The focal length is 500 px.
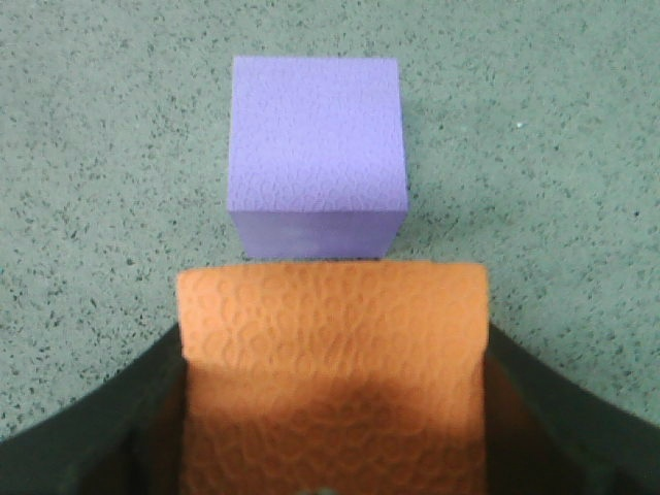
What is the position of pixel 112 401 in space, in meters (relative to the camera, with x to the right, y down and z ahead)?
(-0.033, 0.027, 0.077)

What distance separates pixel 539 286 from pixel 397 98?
4.15 inches

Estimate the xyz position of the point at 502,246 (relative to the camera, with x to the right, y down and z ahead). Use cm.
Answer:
(7.6, 1.0, 22.5)

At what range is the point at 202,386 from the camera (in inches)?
3.58

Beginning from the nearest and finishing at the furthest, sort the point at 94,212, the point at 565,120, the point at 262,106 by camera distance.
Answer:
the point at 262,106
the point at 94,212
the point at 565,120

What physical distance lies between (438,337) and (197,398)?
0.148 feet

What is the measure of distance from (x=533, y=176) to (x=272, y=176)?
5.24 inches

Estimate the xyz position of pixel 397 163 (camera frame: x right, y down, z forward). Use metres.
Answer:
(0.023, -0.021, 0.171)

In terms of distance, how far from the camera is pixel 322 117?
17.6 cm

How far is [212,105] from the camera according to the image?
24.3 centimetres

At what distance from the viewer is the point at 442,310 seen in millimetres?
95

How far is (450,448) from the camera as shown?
0.092 metres

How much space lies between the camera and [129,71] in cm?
24.7

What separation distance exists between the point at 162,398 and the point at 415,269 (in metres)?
0.048

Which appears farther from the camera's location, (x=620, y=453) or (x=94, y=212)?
(x=94, y=212)

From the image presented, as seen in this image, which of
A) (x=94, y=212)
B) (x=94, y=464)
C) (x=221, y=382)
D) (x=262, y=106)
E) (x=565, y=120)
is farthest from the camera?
(x=565, y=120)

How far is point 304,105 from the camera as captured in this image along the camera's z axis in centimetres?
17.7

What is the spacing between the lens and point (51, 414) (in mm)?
194

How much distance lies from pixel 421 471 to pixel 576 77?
9.05 inches

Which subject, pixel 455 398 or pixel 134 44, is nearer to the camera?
pixel 455 398

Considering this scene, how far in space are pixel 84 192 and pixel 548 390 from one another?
208 mm

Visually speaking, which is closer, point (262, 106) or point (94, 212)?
point (262, 106)

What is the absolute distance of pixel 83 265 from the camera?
0.704 feet
